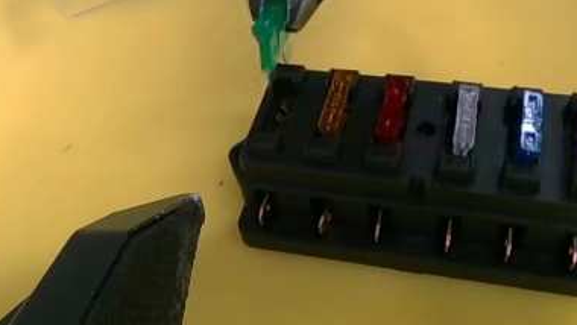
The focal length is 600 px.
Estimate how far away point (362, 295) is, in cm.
16.1
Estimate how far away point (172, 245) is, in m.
0.09
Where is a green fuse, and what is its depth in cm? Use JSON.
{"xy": [271, 26], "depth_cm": 14.1}
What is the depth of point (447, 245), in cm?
15.1
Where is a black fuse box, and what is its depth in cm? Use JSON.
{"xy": [415, 205], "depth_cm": 14.5}
